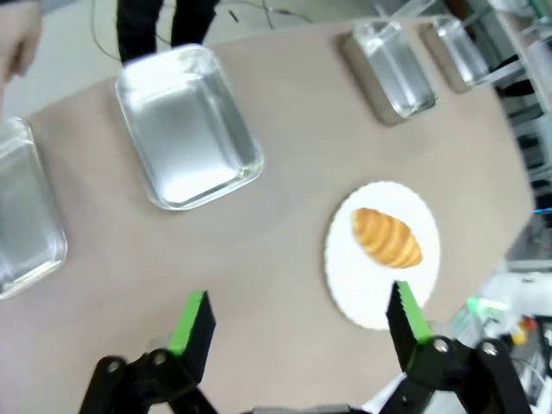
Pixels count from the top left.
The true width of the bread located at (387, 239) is 7 centimetres.
